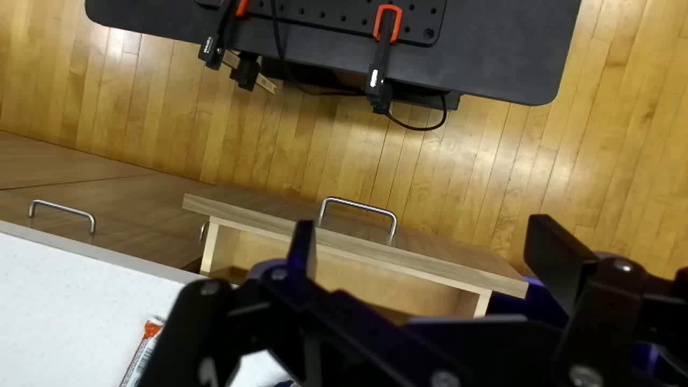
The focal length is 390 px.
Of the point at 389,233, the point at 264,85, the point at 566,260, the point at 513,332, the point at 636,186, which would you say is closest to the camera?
the point at 513,332

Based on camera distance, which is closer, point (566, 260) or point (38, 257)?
point (566, 260)

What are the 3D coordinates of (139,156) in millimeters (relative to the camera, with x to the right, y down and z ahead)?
(-717, -111, 1352)

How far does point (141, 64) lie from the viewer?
132.5cm

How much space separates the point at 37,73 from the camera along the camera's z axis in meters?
1.365

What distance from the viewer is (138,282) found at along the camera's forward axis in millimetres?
458

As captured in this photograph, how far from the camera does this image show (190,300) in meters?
0.102

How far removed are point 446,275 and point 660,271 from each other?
3.726ft

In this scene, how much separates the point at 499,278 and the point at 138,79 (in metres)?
1.328

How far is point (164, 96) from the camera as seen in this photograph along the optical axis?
4.350ft

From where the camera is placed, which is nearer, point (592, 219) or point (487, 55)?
point (487, 55)

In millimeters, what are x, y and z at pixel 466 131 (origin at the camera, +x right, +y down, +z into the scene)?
(371, -180, 1227)

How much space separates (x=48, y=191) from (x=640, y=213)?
5.058ft

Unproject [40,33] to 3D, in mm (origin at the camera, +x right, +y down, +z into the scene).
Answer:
(-1060, -537, 1352)

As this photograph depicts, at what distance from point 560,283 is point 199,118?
1343mm

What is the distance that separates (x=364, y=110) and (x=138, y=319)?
3.081 ft

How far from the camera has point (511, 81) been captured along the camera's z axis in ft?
1.515

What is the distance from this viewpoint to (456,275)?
46.7 cm

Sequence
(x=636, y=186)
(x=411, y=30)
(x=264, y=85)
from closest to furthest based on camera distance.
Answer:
(x=411, y=30), (x=264, y=85), (x=636, y=186)

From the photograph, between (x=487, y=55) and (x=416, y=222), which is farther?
(x=416, y=222)

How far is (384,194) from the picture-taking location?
50.17 inches

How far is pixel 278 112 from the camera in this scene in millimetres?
1287

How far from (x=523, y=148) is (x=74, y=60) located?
4.989 ft
